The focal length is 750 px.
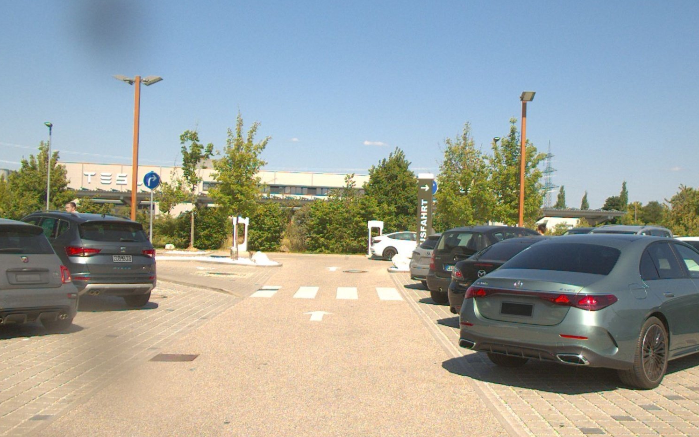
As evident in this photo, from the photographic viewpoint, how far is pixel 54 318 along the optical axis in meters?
10.3

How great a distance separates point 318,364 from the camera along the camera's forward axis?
8537mm

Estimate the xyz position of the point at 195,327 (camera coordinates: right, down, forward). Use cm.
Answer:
(-239, 162, 1181)

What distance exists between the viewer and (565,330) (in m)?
6.93

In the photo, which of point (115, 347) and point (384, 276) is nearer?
point (115, 347)

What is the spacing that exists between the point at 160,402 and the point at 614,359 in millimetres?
4131

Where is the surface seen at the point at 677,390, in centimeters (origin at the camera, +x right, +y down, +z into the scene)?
(320, 161, 722)

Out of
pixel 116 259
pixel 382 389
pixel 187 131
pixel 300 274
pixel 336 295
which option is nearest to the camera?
pixel 382 389

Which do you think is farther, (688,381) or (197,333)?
(197,333)

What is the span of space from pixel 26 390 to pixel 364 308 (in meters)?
8.19

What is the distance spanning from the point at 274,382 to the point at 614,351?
10.9 feet

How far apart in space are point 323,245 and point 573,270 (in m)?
34.9

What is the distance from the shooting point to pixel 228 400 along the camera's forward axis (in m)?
6.80

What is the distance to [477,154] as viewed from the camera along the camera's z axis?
27.6m

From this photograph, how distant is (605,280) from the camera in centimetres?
714

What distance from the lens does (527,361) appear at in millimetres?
8547

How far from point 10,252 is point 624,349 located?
759cm

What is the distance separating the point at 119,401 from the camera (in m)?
6.69

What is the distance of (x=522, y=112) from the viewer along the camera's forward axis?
26628mm

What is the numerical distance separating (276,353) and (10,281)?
11.6ft

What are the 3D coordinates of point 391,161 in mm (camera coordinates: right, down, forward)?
(2508, -3225, 45180)

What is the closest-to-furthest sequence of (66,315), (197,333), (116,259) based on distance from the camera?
(66,315) → (197,333) → (116,259)

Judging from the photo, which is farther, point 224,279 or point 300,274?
point 300,274
